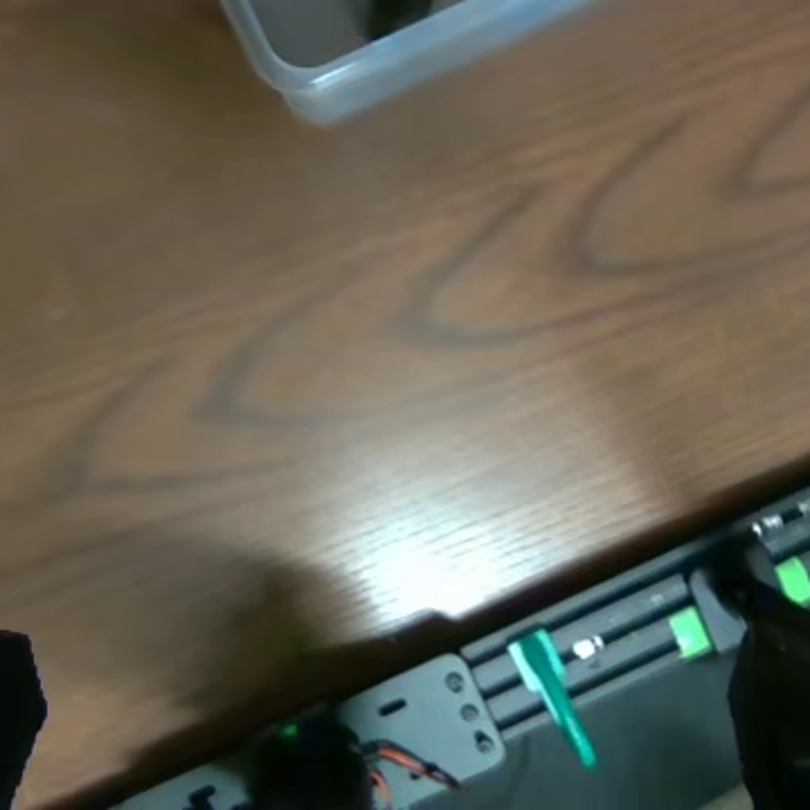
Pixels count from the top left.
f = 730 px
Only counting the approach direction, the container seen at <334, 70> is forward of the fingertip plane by 9.4 in.
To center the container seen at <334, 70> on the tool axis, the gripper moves 0.5 in left and 2.6 in up.
